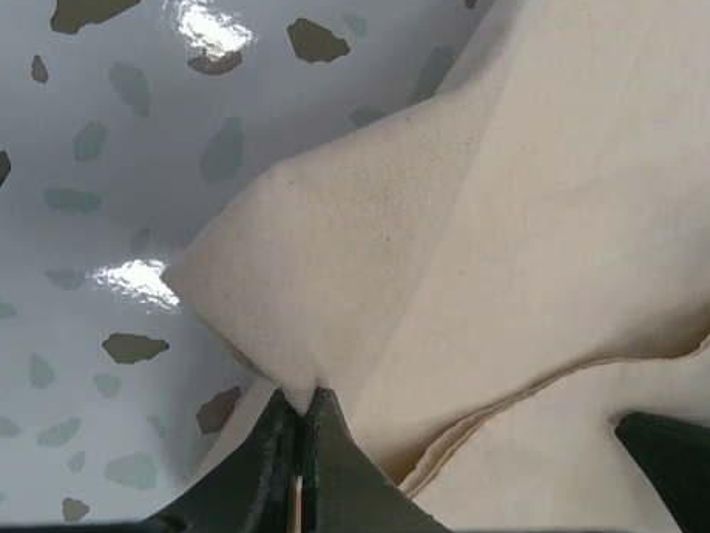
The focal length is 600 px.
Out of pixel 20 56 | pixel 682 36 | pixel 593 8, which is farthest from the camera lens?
pixel 682 36

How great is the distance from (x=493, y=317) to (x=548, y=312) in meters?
0.030

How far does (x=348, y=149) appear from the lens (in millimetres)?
181

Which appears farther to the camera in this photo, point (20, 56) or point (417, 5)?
point (417, 5)

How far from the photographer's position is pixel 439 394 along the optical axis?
0.828 ft

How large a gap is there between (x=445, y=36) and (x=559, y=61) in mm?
47

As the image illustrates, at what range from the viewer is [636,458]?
279mm

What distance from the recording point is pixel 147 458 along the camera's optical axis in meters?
0.203

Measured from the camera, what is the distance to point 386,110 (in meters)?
0.191

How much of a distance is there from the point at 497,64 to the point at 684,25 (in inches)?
3.39

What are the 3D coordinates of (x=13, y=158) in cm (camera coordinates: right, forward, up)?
(-8.7, 15.2, 2.7)

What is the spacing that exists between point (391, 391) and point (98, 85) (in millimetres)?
151

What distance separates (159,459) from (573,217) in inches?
7.16

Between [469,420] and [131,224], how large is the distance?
0.539 feet

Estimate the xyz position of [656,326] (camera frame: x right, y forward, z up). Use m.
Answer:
(0.148, 0.296, -0.030)

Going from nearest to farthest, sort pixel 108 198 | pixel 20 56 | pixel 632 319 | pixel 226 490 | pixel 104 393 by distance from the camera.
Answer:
1. pixel 226 490
2. pixel 20 56
3. pixel 108 198
4. pixel 104 393
5. pixel 632 319

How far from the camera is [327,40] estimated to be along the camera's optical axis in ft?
0.572

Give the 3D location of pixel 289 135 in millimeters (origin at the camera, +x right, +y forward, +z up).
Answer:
(-20, 180, 39)

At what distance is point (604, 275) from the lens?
265 millimetres

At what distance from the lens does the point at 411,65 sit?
0.188 meters

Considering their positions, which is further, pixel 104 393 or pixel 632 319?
pixel 632 319

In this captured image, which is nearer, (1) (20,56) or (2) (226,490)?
(2) (226,490)

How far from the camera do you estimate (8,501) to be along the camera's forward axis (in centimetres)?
18.7
